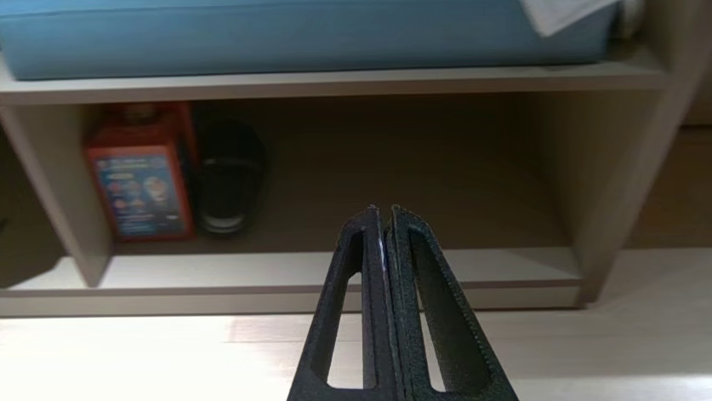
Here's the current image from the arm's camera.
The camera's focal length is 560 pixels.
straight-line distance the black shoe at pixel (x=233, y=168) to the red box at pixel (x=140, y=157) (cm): 18.5
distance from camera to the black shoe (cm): 99.3
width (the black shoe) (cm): 10.9
